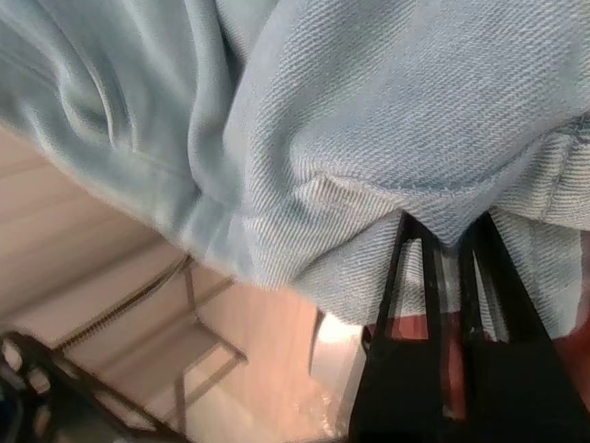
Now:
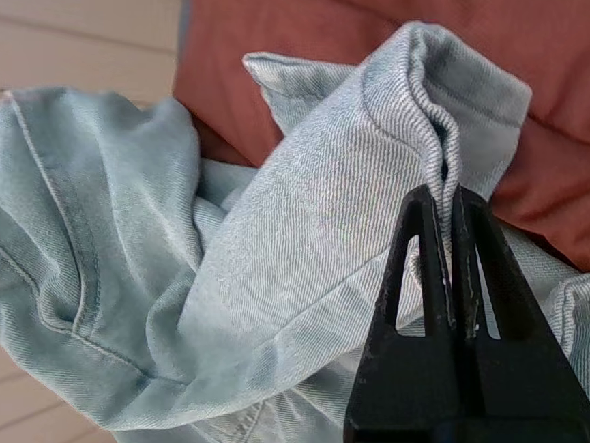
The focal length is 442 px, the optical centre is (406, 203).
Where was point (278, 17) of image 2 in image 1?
out of view
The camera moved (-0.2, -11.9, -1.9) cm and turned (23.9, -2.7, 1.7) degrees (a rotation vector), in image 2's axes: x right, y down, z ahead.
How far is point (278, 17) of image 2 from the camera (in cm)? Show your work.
Same point in image 1: out of view, so can't triangulate
Depth by eye ≈ 24.0 cm
